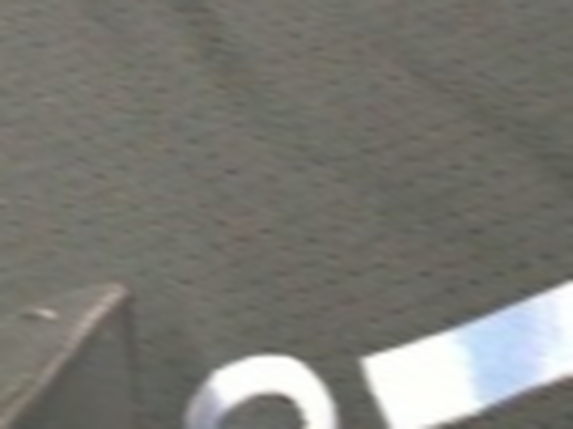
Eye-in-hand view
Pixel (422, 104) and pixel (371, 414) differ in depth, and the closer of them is pixel (371, 414).
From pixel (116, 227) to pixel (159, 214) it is 0.2 in.
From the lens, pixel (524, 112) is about 4.8 in away.
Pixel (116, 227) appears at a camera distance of 4.7 in.
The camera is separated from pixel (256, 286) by 4.4 in.
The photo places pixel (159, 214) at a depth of 4.7 in.
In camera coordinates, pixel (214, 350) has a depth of 4.2 in.
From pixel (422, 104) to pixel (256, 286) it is 1.3 in.
